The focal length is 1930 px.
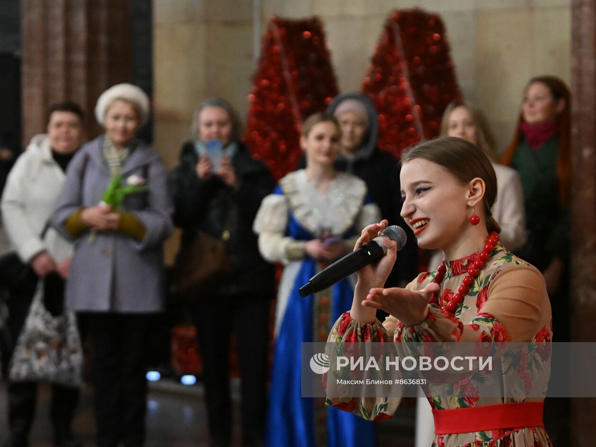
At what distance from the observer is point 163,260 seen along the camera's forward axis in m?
9.73

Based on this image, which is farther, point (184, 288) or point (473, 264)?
point (184, 288)

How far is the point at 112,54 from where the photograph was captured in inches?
497

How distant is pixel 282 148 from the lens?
1209 cm

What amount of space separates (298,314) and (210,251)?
837mm

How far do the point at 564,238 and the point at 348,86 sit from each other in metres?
4.81

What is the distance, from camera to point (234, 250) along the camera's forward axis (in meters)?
9.66

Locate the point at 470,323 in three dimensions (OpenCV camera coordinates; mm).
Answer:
(335, 195, 3755)

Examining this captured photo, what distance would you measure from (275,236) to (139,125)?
1.21 m

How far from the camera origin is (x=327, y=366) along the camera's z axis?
14.2ft

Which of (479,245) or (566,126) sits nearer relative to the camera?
(479,245)

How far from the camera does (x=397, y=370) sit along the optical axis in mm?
4250

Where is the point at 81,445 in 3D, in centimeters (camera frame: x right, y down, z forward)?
(-114, 117, 1019)

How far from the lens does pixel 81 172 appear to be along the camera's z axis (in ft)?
31.5

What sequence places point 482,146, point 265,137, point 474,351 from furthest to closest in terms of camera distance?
1. point 265,137
2. point 482,146
3. point 474,351

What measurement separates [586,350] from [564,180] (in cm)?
132

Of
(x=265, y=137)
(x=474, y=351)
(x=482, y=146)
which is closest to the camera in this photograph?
(x=474, y=351)

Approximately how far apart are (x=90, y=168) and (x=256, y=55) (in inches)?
227

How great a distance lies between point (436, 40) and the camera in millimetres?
11889

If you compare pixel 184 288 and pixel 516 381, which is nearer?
pixel 516 381

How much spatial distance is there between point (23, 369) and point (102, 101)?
1.39 m

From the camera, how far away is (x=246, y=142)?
12.1 metres

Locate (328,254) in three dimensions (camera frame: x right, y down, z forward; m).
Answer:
(0.14, 0.14, 8.62)
